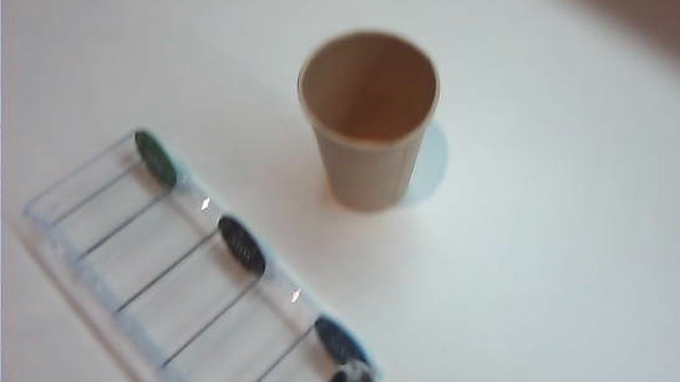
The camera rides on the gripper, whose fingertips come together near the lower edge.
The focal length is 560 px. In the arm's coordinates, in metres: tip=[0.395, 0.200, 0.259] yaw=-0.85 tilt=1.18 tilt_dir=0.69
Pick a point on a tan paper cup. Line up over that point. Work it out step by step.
Tan paper cup: pixel (369, 88)
Going straight down, the gripper lands: below the picture
Offset right in the picture: about -0.005 m
Offset up in the picture: about 0.207 m
Picture right, in the arm's axes = (cos(yaw), sin(yaw)) = (cos(-0.85), sin(-0.85)) = (0.660, -0.751)
Picture up, in the arm's axes = (-sin(yaw), cos(yaw)) = (0.751, 0.660)
Move = offset right * picture right + offset up * picture up = -0.005 * (0.660, -0.751) + 0.207 * (0.751, 0.660) = (0.152, 0.140) m
Target = tip + move = (0.395, 0.200) + (0.152, 0.140) = (0.547, 0.340) m
Distance to move = sqrt(0.152^2 + 0.140^2) = 0.207 m
Lined up before moving (within 0.02 m)? 0.207 >= 0.02, so no
